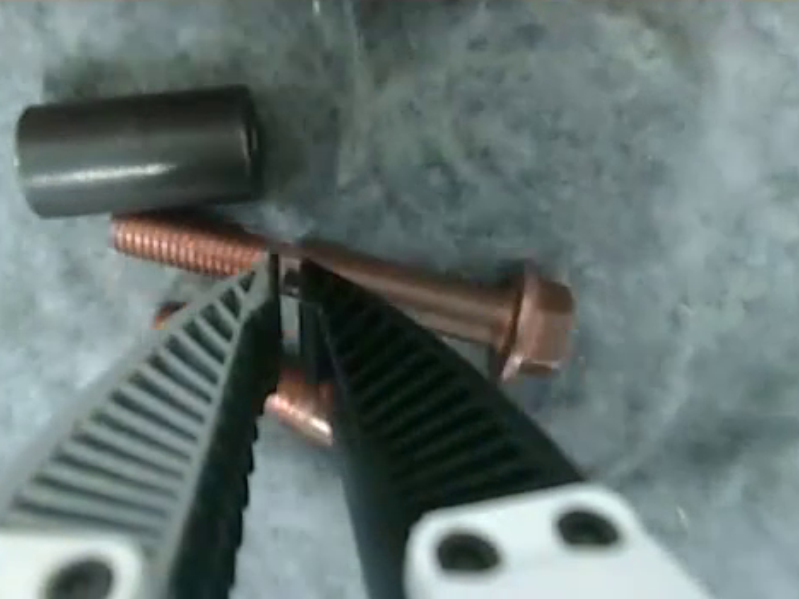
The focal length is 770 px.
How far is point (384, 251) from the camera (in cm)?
13.7
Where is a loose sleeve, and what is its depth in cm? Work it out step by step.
Position in the image: (137, 149)
Edges: (16, 165), (262, 141)
Size in pixels = √((262 - 16)² + (165 - 141)²) = 247 px
True size ≈ 4.0 cm
Depth = focal length · true size / size in pixels = 770 · 4.0 / 247 = 12.5 cm
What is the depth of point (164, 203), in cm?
13.0
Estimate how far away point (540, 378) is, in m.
0.138
